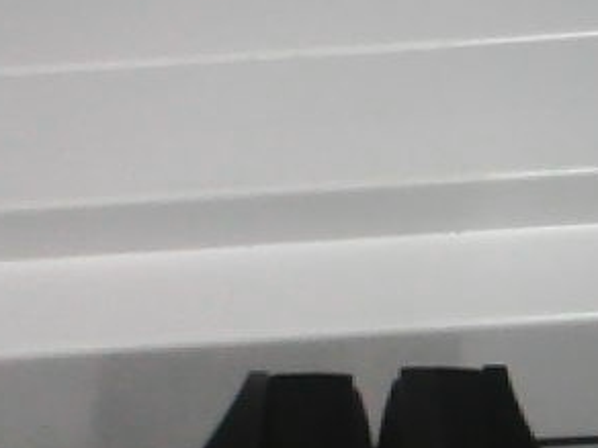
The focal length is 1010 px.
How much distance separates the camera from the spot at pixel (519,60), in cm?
around 20.6 cm

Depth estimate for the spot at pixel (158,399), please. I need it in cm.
around 16.1 cm

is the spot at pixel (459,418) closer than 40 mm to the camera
no

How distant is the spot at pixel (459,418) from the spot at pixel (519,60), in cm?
around 12.0 cm

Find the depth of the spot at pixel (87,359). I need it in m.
around 0.158 m

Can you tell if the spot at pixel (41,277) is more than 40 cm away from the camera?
no

